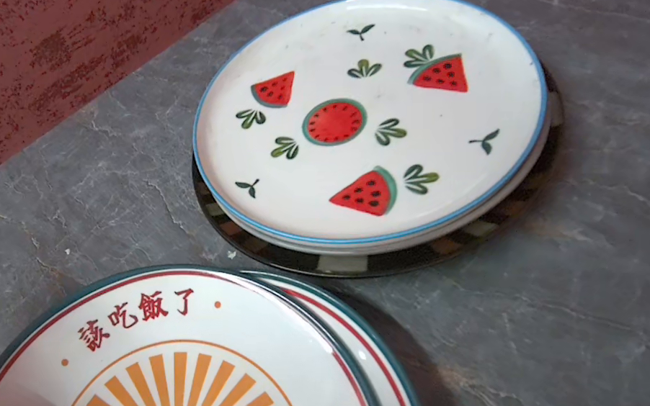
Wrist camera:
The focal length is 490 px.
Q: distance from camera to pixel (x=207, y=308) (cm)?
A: Approximately 25.8 cm.
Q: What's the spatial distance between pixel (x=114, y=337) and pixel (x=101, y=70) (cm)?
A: They're about 35.8 cm apart.
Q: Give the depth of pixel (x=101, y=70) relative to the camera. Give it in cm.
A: It's roughly 51.0 cm from the lens.
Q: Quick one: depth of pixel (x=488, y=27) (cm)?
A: Somewhere near 36.0 cm.
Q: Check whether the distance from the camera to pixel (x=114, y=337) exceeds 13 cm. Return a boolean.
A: true
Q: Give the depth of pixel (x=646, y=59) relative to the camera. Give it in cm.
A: 38.4 cm, roughly.
